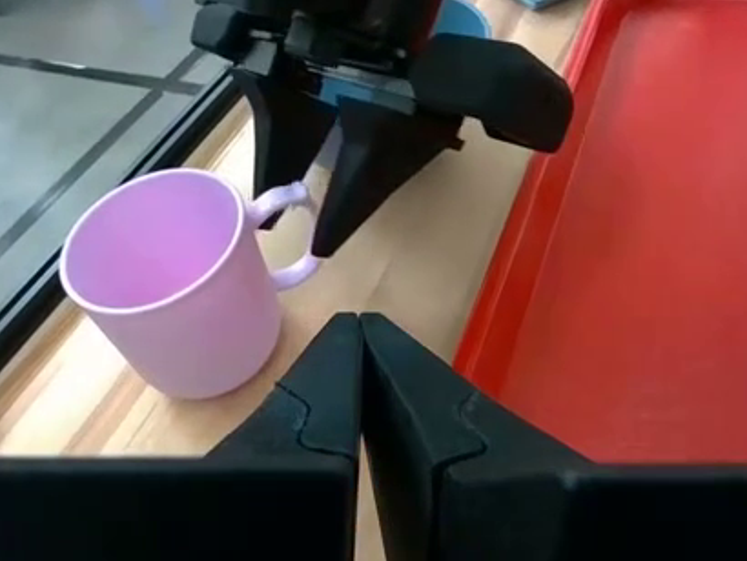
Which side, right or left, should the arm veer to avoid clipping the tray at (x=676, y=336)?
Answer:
left
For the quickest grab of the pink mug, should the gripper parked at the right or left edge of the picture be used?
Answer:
left
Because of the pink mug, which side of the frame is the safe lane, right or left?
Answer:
right
